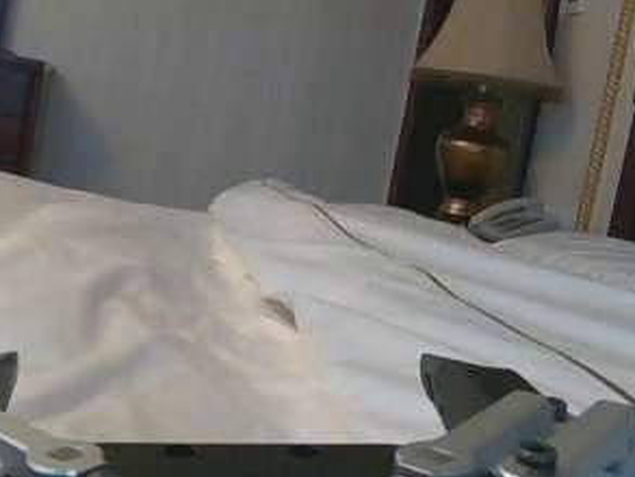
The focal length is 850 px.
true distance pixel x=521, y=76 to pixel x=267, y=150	5.1 feet
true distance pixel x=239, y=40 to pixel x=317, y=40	1.1 feet
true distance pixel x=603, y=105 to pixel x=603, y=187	0.8 feet
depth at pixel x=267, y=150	12.3 feet
